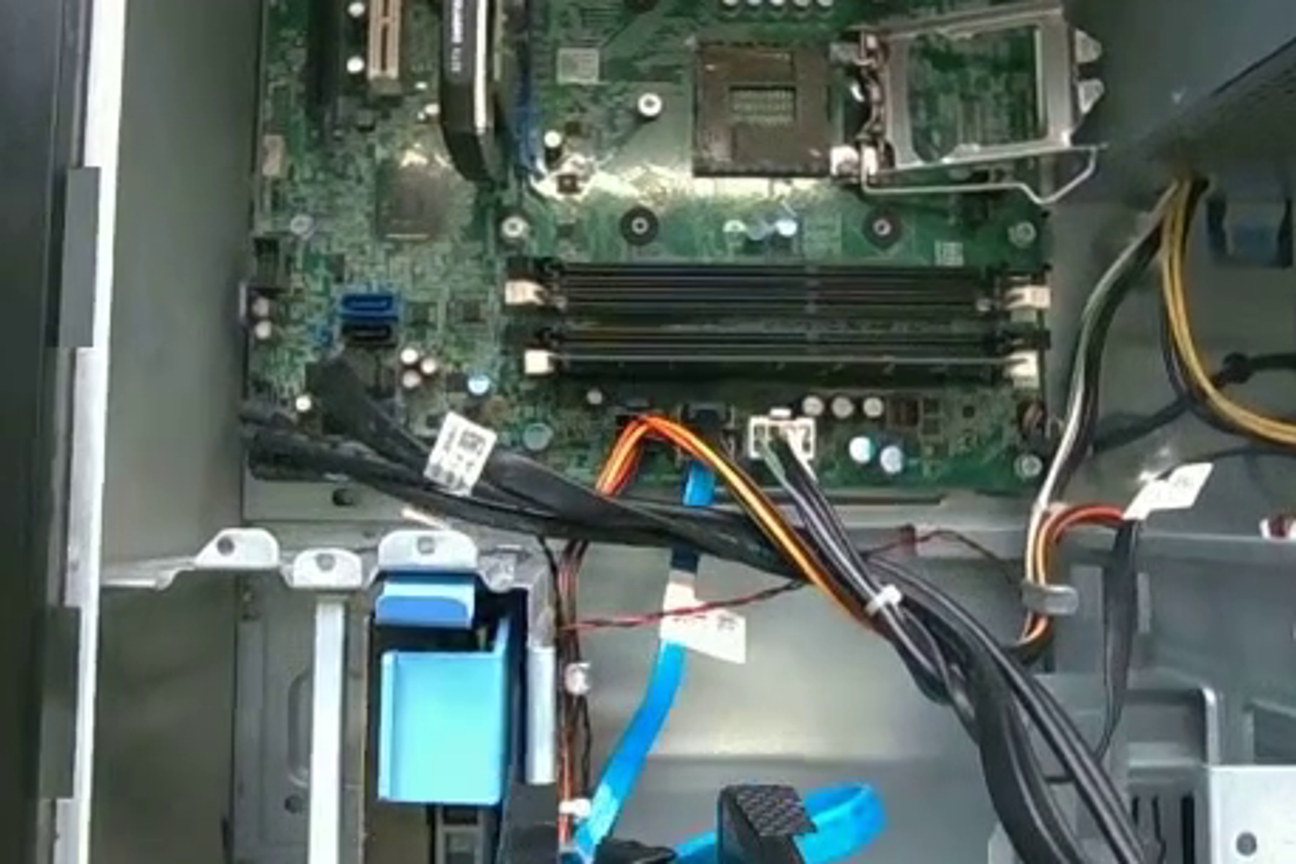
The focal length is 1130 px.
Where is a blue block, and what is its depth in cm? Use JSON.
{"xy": [444, 701], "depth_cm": 19.8}
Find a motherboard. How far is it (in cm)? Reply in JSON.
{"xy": [664, 24], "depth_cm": 35.2}
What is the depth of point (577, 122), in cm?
35.0
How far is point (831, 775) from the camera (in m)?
0.350
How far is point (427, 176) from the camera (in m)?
0.349
